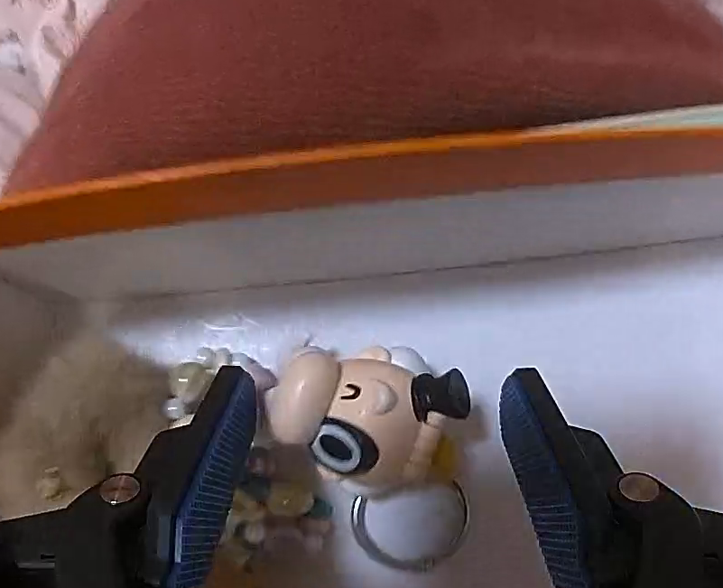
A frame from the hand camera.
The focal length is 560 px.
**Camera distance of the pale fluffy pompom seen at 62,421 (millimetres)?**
Estimated at 109 mm.

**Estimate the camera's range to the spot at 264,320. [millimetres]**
147 mm, roughly.

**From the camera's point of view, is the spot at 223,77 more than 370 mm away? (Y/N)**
N

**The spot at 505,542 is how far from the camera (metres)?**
Approximately 0.13 m.

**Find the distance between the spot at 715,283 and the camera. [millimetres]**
146 mm from the camera.

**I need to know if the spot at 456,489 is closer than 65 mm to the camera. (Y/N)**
N

